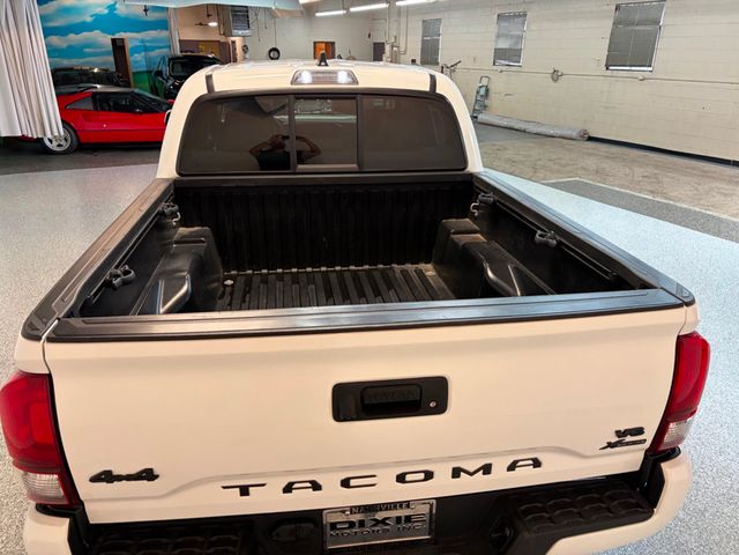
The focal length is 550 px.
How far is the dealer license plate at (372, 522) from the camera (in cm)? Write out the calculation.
Opposite edges: (323, 529), (433, 519)
Actual span ≈ 30.3 cm
Span in pixels = √((433 - 323)² + (529 - 519)²) = 110 px
Distance = focal length · actual span / span in pixels = 550 · 30.3 / 110 = 151.5 cm
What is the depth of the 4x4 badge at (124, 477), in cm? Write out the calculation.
Opposite edges: (89, 477), (158, 474)
Actual span ≈ 16.5 cm
Span in pixels = √((158 - 89)² + (477 - 474)²) = 69 px
Distance = focal length · actual span / span in pixels = 550 · 16.5 / 69 = 131.5 cm
